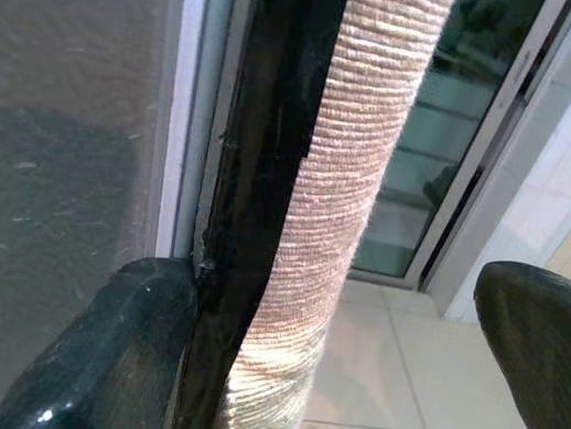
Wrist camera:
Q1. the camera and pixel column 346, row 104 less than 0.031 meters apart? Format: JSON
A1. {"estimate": false}

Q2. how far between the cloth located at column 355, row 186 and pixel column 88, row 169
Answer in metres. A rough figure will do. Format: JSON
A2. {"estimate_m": 0.05}

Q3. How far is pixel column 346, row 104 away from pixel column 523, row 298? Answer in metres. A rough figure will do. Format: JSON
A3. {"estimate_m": 0.05}

